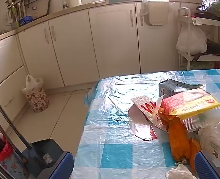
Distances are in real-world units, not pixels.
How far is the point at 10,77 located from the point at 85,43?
2.408 ft

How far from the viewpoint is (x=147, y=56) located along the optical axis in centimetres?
122.6

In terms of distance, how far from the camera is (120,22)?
111.8 centimetres

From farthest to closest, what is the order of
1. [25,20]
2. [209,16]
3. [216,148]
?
1. [25,20]
2. [209,16]
3. [216,148]

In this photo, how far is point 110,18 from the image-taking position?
3.649 ft

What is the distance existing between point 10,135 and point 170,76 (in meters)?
1.279

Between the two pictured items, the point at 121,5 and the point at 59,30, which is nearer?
the point at 121,5

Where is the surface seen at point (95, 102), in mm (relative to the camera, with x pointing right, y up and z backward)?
(-41, -35, -421)

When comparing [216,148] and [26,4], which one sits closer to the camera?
[216,148]

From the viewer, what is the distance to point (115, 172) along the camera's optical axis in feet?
0.716

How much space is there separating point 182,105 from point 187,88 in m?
0.119

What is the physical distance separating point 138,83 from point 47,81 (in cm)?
119.7

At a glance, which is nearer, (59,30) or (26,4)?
(59,30)

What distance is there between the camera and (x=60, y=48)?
126.4 centimetres

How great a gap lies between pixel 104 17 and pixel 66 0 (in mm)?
714

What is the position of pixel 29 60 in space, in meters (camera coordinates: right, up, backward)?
(-0.808, 0.300, -1.326)

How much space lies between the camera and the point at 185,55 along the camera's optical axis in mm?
981

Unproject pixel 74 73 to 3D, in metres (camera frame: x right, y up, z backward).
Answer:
(-0.334, 0.158, -1.373)

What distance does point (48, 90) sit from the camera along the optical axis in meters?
1.478

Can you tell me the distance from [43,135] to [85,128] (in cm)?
83.8

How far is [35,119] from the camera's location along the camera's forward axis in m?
1.191

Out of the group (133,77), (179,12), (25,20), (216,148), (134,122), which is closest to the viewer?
(216,148)

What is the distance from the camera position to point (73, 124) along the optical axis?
1.053 meters
